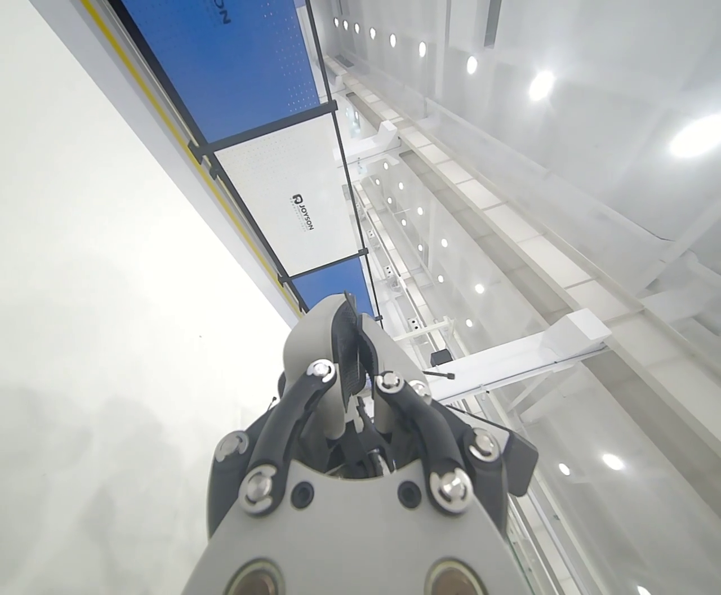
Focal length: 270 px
Operator: Does the surface at <589, 54> or the surface at <413, 154> sit farther from the camera?
Robot: The surface at <413, 154>
Operator: What's nearer the camera in this picture, the surface at <608, 168> or the surface at <578, 484>?
Robot: The surface at <608, 168>
Operator: Please tell me the depth of the surface at <190, 219> as seen from the camera. Roughly is fine.
Robot: 0.4m
Operator: In this picture, how far from the camera is the surface at <327, 165>? Roughly is fine.
Robot: 2.1m
Operator: Give the 3D distance separating the surface at <327, 165> and the surface at <413, 154>. Roughly is fine.
Robot: 6.5m
Operator: How far away does the surface at <120, 309> sit from the point where this was shot? Roughly is fine.
Robot: 0.2m
Operator: Any idea how far the surface at <608, 168> is from the surface at <578, 484>? Roughly is fine.
Robot: 5.2m
